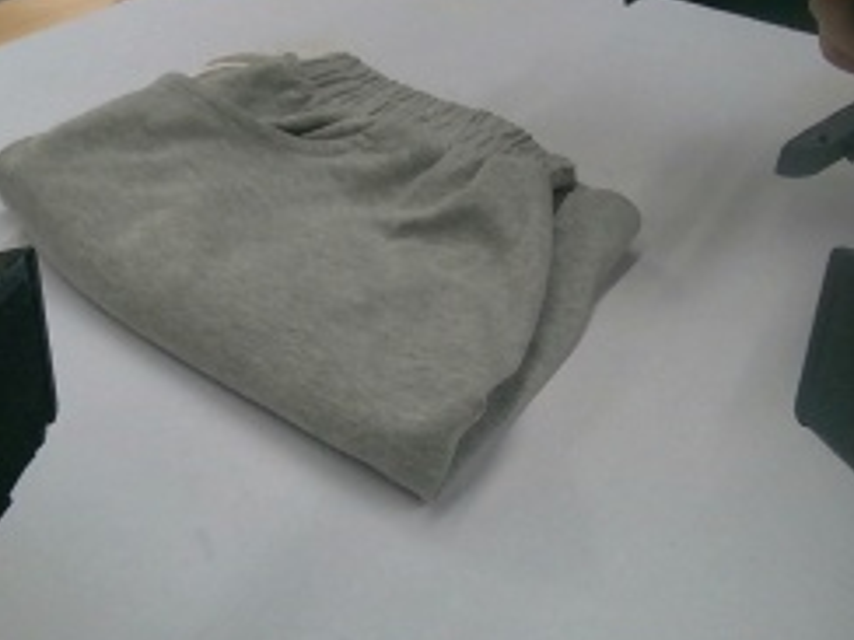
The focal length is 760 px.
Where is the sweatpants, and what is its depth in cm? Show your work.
Pixel: (320, 253)
Edges: (110, 101), (558, 369)
Size in pixels = sqrt((558 - 110)^2 + (369 - 101)^2) = 522 px
True size ≈ 21.3 cm
Depth = focal length * true size / size in pixels = 760 * 21.3 / 522 = 31.0 cm
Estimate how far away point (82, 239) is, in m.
0.28
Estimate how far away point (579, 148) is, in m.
0.40
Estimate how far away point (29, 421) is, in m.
0.09
